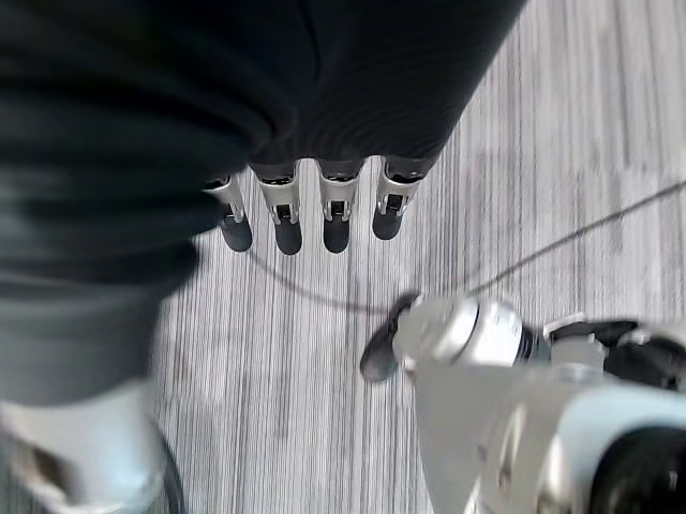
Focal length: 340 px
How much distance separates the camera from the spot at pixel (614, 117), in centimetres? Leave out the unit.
57.8

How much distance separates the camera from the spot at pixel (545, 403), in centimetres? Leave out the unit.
16.2

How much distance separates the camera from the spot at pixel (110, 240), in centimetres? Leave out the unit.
6.2

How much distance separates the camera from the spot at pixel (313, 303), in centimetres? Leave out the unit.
59.9

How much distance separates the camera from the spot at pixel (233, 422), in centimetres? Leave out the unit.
61.0

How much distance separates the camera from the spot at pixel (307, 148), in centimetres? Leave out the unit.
7.4

